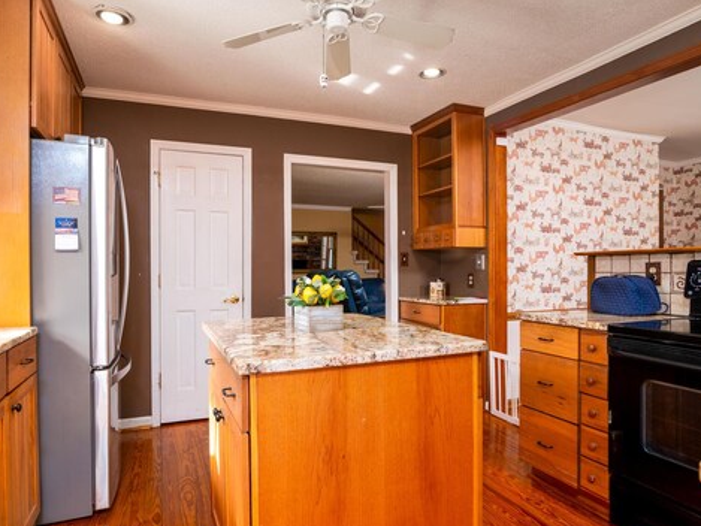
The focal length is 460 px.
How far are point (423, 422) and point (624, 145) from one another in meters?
4.57

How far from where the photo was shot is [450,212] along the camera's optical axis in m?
4.18

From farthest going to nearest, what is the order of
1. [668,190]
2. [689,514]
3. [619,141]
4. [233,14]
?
[668,190] > [619,141] > [233,14] > [689,514]

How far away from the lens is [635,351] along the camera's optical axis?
6.46ft

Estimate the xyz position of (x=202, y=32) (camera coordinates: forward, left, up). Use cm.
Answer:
(254, 82, 127)

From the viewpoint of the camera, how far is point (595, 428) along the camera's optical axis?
2.19 metres

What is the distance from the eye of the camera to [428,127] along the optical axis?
13.5 ft

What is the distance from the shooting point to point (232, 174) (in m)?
3.69

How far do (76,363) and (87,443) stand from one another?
366 mm

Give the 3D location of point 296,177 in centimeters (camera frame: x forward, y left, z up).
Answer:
(686, 81, 127)

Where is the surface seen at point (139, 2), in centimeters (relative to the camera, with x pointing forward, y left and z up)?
(224, 103, 127)

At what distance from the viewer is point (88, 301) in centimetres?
205

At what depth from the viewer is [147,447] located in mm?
2986

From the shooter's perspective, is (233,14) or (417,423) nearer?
(417,423)

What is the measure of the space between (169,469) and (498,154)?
336 centimetres

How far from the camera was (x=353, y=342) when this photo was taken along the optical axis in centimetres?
156

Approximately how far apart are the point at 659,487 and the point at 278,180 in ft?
10.3

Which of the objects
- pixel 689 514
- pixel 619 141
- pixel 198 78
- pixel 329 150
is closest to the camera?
pixel 689 514

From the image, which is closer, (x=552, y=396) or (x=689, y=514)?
(x=689, y=514)

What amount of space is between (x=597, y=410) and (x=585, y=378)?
0.15 meters

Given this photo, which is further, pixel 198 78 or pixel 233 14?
pixel 198 78

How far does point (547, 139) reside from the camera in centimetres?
436

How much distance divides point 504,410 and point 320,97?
2802 mm
